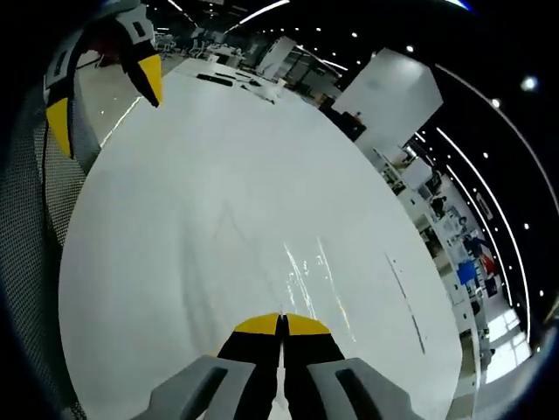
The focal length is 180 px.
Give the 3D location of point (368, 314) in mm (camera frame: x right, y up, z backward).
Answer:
(144, -148, -252)

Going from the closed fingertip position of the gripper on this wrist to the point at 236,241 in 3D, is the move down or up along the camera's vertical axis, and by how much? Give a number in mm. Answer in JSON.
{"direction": "up", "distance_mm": 35}

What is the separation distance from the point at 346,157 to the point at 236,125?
528 mm

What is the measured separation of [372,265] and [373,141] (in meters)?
2.62

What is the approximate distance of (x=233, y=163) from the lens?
29.6cm

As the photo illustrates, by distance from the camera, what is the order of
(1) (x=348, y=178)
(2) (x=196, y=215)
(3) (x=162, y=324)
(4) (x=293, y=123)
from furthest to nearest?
(4) (x=293, y=123)
(1) (x=348, y=178)
(2) (x=196, y=215)
(3) (x=162, y=324)

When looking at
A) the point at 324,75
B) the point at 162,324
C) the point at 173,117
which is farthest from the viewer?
the point at 324,75

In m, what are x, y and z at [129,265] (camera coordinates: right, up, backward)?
(-0.142, -0.038, -0.127)

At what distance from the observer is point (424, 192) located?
272.5 centimetres

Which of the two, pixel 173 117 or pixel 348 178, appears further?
pixel 348 178

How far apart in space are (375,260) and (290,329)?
1.120ft

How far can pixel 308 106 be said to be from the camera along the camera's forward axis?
1212 millimetres

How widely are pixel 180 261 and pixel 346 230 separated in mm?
308

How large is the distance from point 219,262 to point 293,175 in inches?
10.11

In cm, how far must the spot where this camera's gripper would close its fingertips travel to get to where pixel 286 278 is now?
9.1

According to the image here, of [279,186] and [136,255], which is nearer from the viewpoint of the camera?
[136,255]

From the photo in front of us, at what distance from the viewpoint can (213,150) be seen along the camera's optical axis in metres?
0.29

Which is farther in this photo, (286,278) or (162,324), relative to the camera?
(286,278)

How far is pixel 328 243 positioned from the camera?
0.996ft

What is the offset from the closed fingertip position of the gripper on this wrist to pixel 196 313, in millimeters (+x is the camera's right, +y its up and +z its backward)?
(-88, -26, -14)

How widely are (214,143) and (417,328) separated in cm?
61.6

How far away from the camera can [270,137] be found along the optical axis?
43.6 cm

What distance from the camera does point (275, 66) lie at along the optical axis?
437.1 cm

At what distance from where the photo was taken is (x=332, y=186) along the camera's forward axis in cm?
44.9

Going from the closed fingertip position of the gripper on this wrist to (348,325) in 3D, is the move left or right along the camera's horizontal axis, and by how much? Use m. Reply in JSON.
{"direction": "right", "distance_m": 0.086}

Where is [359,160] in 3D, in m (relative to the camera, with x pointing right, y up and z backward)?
(0.419, 0.341, -0.874)

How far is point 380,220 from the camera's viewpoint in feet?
1.70
